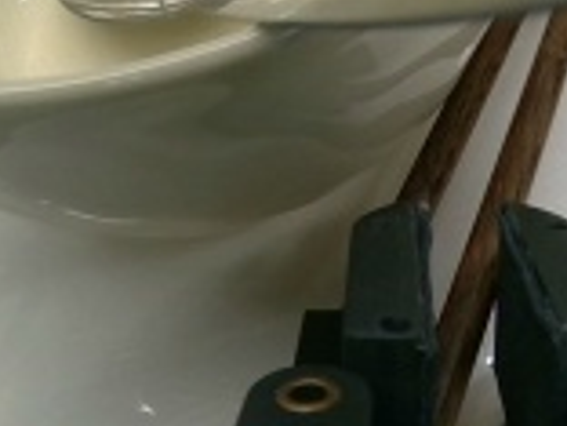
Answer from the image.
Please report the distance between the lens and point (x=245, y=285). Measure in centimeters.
13.7
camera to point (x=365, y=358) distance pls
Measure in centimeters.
7.5
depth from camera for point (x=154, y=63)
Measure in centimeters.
7.5
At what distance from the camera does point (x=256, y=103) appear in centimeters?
8.3
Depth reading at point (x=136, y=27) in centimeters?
15.1
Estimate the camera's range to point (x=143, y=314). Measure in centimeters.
13.7
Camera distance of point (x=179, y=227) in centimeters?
11.7
